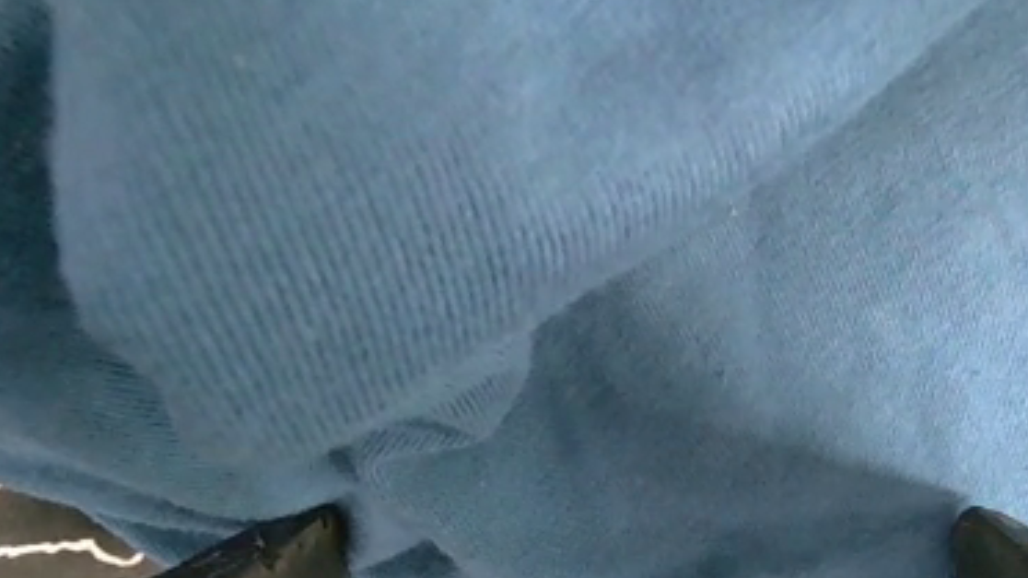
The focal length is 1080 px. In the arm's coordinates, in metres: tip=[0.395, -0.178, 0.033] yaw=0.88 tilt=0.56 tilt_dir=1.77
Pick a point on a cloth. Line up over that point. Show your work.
Cloth: at (650, 161)
Where the gripper would land: (645, 531)
Gap right in the image ~ -0.021 m
Gap up in the image ~ 0.064 m
Image right, in the arm's axes = (cos(yaw), sin(yaw)) = (cos(0.88), sin(0.88)) = (0.637, 0.771)
Image up, in the arm's axes = (-sin(yaw), cos(yaw)) = (-0.771, 0.637)
Move = gap right * image right + gap up * image up = -0.021 * (0.637, 0.771) + 0.064 * (-0.771, 0.637) = (-0.063, 0.025) m
New position = tip + move = (0.395, -0.178) + (-0.063, 0.025) = (0.332, -0.153) m
Length of the move = sqrt((-0.063)**2 + 0.025**2) = 0.068 m
Already lined up (within 0.02 m)? 0.068 >= 0.02, so no
